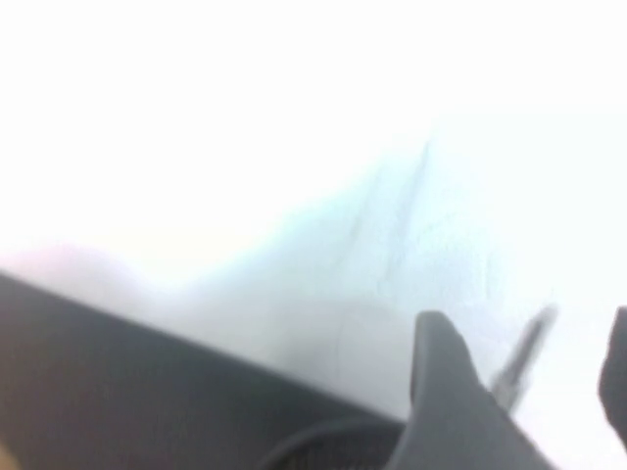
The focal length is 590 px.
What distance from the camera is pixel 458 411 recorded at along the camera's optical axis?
0.079 meters

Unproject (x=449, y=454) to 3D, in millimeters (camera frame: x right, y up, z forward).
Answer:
(16, -24, 68)

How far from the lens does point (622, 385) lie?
0.389 ft

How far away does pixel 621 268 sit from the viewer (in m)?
0.265

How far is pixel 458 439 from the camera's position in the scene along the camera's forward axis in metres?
0.072

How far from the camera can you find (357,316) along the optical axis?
28.9 centimetres

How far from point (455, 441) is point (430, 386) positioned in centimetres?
1.6

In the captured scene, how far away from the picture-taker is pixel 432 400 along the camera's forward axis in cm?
8.2

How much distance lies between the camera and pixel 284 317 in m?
0.298

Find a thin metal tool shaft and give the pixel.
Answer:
(524, 352)

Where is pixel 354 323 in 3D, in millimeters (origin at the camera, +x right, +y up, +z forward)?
(24, -40, 289)

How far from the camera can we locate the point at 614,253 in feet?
0.872
